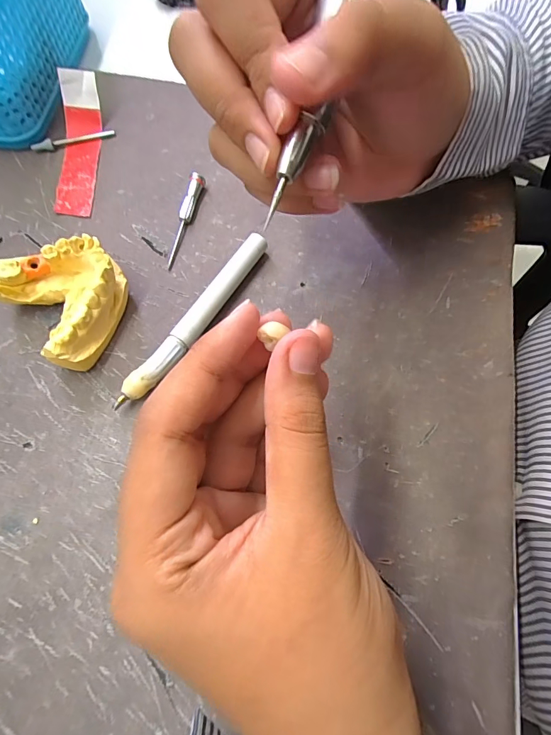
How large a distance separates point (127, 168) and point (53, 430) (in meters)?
0.160

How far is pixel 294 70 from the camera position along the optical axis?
0.098m

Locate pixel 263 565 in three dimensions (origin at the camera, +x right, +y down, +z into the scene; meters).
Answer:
(-0.003, 0.049, 0.097)

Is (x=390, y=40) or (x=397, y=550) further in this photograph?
(x=397, y=550)

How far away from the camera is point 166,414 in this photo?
9.8cm

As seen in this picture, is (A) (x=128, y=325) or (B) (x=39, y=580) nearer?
(B) (x=39, y=580)

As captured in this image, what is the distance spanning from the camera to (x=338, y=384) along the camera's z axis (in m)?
0.195

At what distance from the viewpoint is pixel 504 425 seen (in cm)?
19.0

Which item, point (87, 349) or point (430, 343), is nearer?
point (87, 349)

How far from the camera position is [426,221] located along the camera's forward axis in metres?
0.228

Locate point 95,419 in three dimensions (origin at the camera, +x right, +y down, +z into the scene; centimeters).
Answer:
(-8.6, 2.5, 18.5)

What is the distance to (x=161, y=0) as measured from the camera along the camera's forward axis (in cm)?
28.5

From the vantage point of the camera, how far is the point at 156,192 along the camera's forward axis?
230 millimetres

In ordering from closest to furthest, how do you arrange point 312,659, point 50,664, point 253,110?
1. point 312,659
2. point 253,110
3. point 50,664

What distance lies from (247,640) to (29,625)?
12.1 centimetres

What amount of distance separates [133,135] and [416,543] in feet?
0.914

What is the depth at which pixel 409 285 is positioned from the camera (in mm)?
216

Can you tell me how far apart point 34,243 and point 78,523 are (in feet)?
0.492

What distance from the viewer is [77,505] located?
17.2 cm

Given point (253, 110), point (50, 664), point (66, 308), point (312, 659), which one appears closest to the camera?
point (312, 659)

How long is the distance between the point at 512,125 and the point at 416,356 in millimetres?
113

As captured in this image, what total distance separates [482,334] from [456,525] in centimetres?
9.8

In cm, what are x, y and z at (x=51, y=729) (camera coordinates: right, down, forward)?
(-8.4, 13.6, 14.7)
